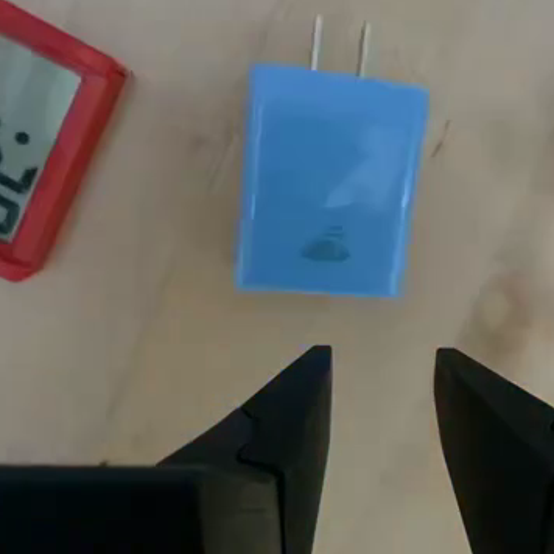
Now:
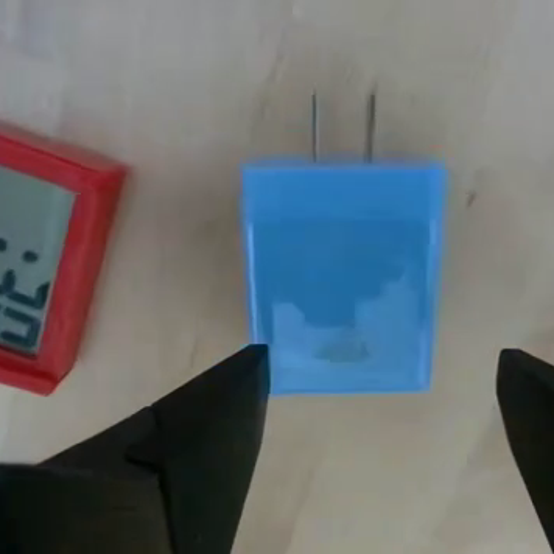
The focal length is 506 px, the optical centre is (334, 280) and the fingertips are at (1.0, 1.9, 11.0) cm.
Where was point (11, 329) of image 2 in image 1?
out of view
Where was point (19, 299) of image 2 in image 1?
[2, 181]
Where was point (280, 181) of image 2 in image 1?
[288, 81]
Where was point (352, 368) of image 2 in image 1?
[330, 268]
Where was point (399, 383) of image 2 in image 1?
[371, 288]
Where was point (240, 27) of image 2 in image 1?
out of view
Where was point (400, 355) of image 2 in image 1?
[375, 261]
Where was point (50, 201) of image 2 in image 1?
[53, 82]
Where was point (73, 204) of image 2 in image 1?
[78, 88]
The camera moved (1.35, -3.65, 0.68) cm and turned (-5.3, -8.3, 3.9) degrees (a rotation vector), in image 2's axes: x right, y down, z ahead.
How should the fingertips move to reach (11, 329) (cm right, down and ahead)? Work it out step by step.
Match in image 1: out of view, so can't triangulate
Depth by eye ≈ 12.7 cm
Right of the camera = (x - centre x) · depth / focal length = (11 - 334) · 12.7 / 506 = -8.1 cm
Down from the camera = (y - centre y) · depth / focal length = (329 - 280) · 12.7 / 506 = 1.2 cm
Offset = (right, down, depth) - fingertips = (-8.1, 1.2, 12.7) - (1.0, 1.9, 11.0) = (-9.1, -0.7, 1.7) cm
Between the fingers? no
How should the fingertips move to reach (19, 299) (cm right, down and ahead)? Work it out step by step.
Match in image 1: (2, 181)
Lens distortion: small
With the camera's turn undone = (2, 181) rotated by (5.3, 8.3, -3.9) degrees = (86, 161)
Disparity in y = 161 - 299 = -138 px
Pixels from centre = 161 - 280 = -119 px
Depth = (focal length · move down - pixels from centre · move ahead) / disparity = (506 · (-3.65) - (-119) · 0.68) / (-138) = (-1846.9 - (-80.92)) / (-138) = -1765.98 / (-138) = 12.8 cm
Right of the camera = (x - centre x) · depth / focal length = (19 - 334) · 12.8 / 506 = -8.0 cm
Down from the camera = (y - centre y) · depth / focal length = (299 - 280) · 12.8 / 506 = 0.5 cm
Offset = (right, down, depth) - fingertips = (-8.0, 0.5, 12.8) - (1.0, 1.9, 11.0) = (-9.0, -1.4, 1.8) cm
Between the fingers? no
